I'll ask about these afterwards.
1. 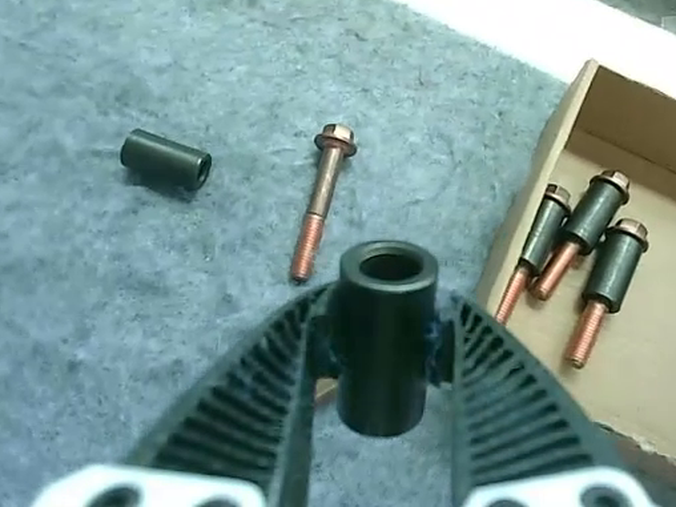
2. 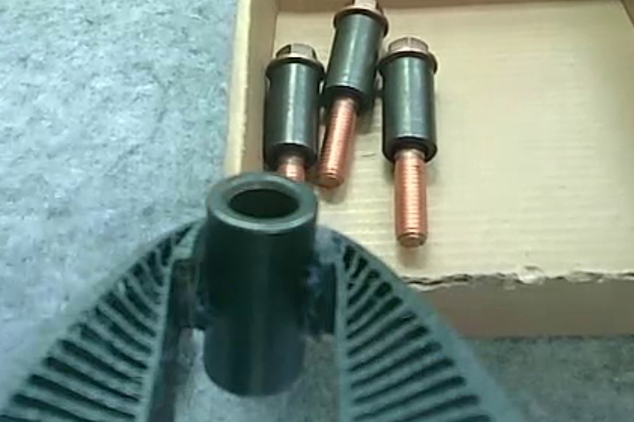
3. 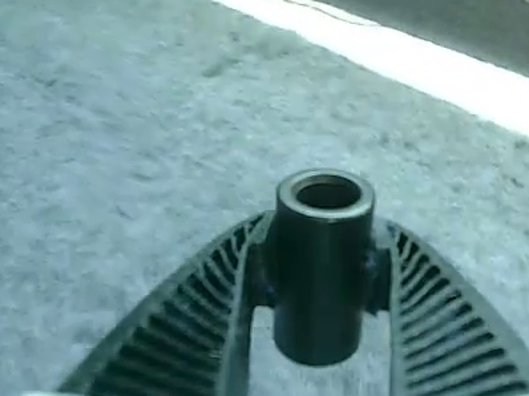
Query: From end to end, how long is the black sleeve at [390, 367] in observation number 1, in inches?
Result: 1.5
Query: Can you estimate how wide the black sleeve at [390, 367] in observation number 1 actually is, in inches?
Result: 0.8
